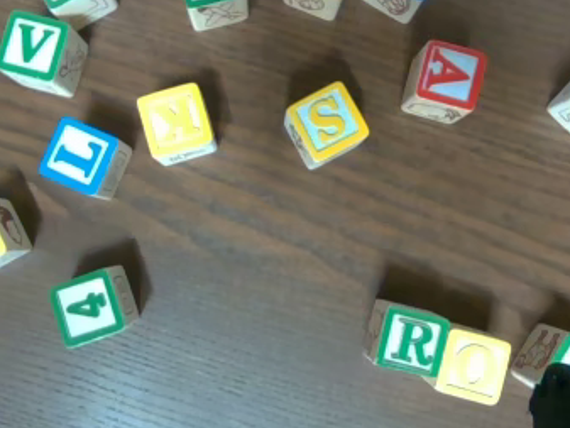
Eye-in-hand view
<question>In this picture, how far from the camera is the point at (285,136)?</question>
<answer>Roughly 28.8 cm.</answer>
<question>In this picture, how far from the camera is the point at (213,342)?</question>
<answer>Roughly 28.2 cm.</answer>
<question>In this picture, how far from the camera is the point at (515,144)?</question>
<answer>Roughly 29.3 cm.</answer>
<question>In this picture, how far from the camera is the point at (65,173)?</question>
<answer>Roughly 25.2 cm.</answer>
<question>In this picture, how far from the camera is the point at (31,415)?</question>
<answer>Roughly 27.6 cm.</answer>
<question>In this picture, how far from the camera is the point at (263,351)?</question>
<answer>Roughly 28.3 cm.</answer>
